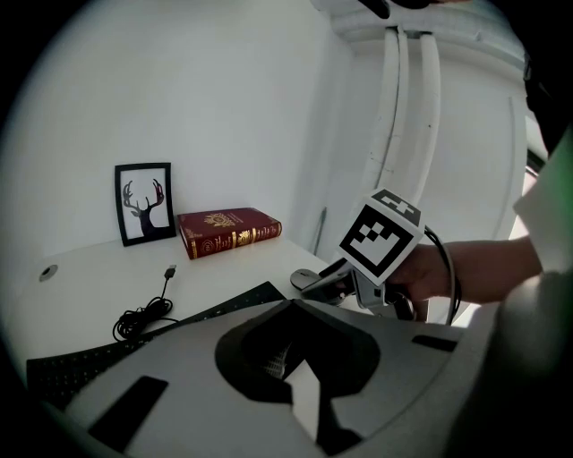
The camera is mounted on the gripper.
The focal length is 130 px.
1. How far off is the spot at pixel (390, 216) from whoever took this picture (m)? Round it.
0.10 m
2. how much further is the spot at pixel (284, 221) than the spot at pixel (383, 252) from the cam
(in m) Round it.
0.59 m
3. Give the depth of the spot at pixel (218, 205) relative to the camera. (in m) Round it.
0.42 m
4. Does the spot at pixel (201, 148) appear closer to the camera than the spot at pixel (396, 247) in this picture?
No
5. How far away from the viewer does the spot at pixel (227, 135) sit (m)? Round it.
0.35 m
